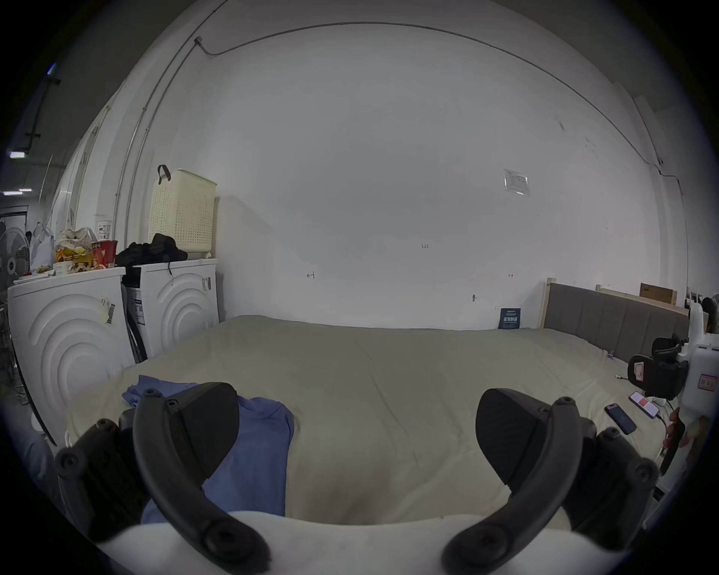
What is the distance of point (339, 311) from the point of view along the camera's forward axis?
4.013ft

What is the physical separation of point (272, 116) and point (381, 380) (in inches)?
66.72

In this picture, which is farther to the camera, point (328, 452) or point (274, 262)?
point (274, 262)

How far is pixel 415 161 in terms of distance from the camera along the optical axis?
3.571 feet

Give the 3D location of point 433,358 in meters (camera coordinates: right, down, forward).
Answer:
(0.284, 0.273, 0.766)

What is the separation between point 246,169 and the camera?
1138 mm

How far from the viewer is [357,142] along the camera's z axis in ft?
3.570

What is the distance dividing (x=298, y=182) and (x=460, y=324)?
4.284ft

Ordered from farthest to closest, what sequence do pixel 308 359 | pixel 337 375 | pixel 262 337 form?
pixel 262 337 > pixel 308 359 > pixel 337 375

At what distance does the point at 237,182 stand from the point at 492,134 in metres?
1.766

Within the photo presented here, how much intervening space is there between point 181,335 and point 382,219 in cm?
124.0

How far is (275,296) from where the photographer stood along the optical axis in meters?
1.235

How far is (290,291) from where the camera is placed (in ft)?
4.021

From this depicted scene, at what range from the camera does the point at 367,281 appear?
1193 millimetres

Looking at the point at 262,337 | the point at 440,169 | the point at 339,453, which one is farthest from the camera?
the point at 440,169

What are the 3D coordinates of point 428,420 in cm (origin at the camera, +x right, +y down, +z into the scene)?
(16.3, 31.2, 42.5)

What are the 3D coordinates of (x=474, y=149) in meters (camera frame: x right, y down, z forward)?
(0.735, -0.895, 1.047)

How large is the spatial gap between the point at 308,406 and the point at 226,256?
1.183 meters

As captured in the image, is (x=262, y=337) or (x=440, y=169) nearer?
(x=262, y=337)

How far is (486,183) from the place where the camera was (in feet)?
3.531

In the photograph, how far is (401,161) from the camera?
1.092 m

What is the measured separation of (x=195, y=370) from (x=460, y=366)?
911 mm

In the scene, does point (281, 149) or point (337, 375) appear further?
point (281, 149)
